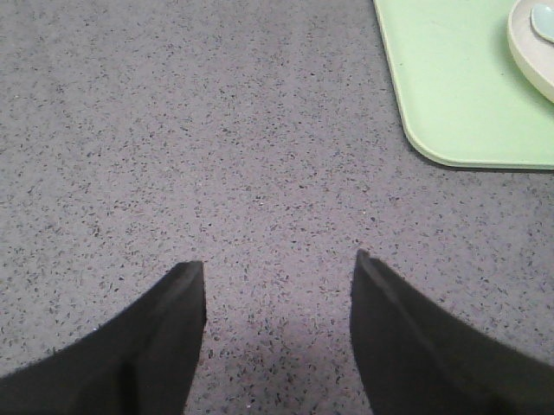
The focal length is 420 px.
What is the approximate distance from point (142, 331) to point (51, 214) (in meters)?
0.223

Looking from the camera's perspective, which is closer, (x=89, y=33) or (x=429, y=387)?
(x=429, y=387)

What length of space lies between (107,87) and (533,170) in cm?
33.0

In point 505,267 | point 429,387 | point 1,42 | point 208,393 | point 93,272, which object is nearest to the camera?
point 429,387

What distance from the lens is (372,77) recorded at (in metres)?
0.365

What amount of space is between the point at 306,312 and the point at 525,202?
0.583 ft

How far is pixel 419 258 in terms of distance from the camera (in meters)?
0.270

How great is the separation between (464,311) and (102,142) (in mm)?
263

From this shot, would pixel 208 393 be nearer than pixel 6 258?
Yes

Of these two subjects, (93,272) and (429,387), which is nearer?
(429,387)

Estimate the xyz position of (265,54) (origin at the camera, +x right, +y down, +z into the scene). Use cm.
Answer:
(-1.1, -11.8, 37.3)

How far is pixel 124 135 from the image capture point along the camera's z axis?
1.014 ft

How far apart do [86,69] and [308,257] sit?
237mm

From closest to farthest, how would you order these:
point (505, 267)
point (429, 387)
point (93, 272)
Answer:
point (429, 387)
point (93, 272)
point (505, 267)

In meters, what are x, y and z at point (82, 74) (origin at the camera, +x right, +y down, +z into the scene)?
(-0.156, -0.091, 0.342)

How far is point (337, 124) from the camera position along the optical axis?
0.330m

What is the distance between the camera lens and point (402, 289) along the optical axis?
0.096 m

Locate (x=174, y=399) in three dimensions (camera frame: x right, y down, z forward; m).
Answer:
(-0.022, 0.045, 0.092)

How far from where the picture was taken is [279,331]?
0.238 m

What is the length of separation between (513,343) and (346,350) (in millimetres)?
99

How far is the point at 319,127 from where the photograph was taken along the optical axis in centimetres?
32.8

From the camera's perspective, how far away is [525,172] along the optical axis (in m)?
0.316

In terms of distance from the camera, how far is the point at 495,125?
34.0 centimetres
